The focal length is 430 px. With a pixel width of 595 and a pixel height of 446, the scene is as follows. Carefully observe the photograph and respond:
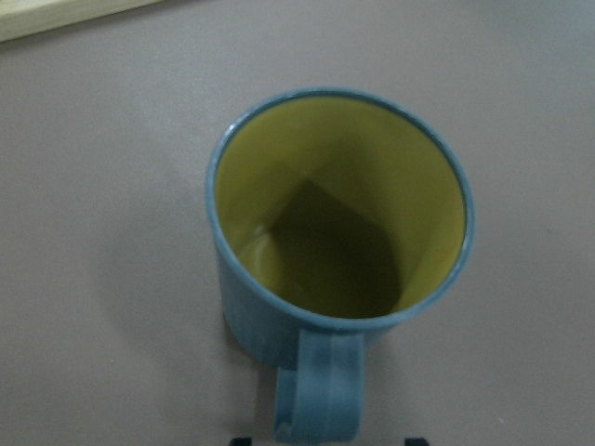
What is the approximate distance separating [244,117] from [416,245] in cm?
8.2

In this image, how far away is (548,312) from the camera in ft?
0.75

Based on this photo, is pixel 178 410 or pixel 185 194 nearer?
pixel 178 410

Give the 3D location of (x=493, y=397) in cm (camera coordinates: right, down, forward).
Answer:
(9.2, 8.1, 20.3)

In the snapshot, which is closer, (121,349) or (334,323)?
(334,323)

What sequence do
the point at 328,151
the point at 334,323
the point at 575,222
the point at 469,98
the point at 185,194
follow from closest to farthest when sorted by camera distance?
the point at 334,323 < the point at 328,151 < the point at 185,194 < the point at 575,222 < the point at 469,98

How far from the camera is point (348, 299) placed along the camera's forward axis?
208mm

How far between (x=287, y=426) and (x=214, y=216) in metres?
0.08

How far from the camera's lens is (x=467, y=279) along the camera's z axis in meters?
0.23

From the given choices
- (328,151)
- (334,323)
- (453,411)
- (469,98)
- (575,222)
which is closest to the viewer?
(334,323)

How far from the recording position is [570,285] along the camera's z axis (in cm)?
23.7

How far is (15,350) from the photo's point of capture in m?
0.18

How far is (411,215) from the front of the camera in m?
0.17

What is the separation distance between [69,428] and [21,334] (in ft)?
0.15

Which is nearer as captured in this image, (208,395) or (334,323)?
(334,323)

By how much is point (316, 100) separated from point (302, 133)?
0.052 feet

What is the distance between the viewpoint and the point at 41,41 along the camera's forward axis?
0.879 ft

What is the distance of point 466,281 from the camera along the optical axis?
0.755ft

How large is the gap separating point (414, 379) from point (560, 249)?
12.1 cm

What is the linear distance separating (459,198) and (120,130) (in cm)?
19.2

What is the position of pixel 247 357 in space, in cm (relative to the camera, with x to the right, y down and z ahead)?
(-2.3, 6.0, 19.6)

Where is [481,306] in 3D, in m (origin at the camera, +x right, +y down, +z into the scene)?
(0.095, 0.042, 0.224)

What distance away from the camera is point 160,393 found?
0.606ft
